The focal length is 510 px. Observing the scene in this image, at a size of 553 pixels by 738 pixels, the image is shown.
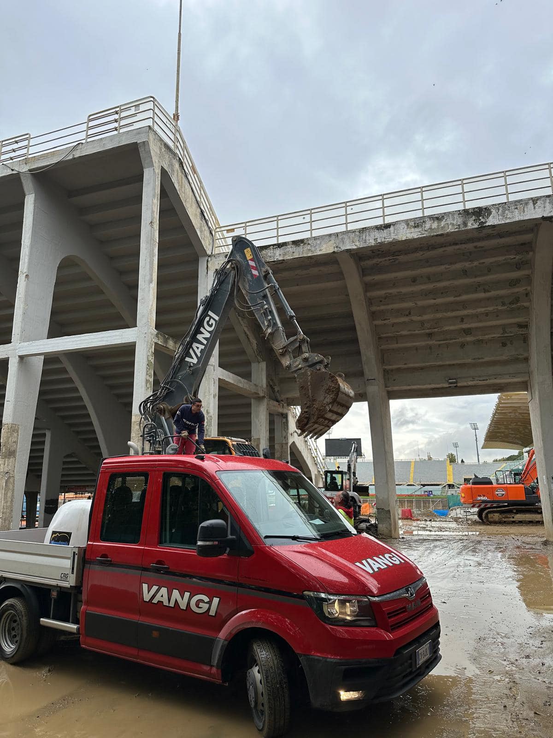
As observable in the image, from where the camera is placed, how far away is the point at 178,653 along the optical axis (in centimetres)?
393

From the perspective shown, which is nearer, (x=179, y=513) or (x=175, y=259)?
(x=179, y=513)

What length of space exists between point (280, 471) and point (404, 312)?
12.7 meters

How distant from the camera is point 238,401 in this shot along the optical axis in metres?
20.8

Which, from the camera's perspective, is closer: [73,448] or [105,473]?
[105,473]

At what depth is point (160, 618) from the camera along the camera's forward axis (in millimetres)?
4082

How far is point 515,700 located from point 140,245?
1322 cm

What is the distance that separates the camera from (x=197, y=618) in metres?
3.88

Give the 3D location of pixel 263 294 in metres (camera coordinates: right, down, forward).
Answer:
(-0.28, -1.56, 10.77)

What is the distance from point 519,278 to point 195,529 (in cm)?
1402

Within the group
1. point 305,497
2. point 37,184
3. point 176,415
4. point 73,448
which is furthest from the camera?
point 73,448

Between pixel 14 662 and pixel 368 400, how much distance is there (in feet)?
45.8

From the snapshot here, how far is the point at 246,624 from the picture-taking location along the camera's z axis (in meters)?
3.59

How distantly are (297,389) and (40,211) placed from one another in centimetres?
1042

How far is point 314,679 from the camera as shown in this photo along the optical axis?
332 centimetres

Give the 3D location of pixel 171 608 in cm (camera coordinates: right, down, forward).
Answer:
(-83, 188, 403)

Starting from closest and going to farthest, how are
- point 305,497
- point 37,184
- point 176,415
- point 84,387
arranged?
1. point 305,497
2. point 176,415
3. point 37,184
4. point 84,387

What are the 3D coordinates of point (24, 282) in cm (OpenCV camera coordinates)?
(-679, -234, 1378)

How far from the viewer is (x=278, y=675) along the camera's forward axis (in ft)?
11.3

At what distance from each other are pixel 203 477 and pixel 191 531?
441 mm

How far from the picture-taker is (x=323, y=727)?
12.1 feet

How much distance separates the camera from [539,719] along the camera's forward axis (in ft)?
12.3

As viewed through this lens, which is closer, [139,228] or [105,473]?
[105,473]
